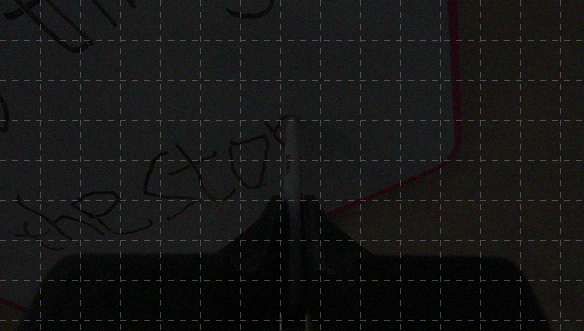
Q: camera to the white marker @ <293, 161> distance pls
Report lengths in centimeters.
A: About 16.0 cm.
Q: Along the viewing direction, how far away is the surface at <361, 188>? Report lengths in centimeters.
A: 23.3 cm.
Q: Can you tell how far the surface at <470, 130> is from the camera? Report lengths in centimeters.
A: It's about 28.0 cm away.
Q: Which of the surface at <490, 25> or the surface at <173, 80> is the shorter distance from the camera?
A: The surface at <173, 80> is nearer the lens.
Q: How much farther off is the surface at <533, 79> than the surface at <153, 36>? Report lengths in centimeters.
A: Approximately 12.8 cm.
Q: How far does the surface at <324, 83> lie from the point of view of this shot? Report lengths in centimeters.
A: Looks like 17.7 cm.
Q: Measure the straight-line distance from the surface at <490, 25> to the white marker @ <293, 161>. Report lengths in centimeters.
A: Roughly 27.6 cm in a straight line.
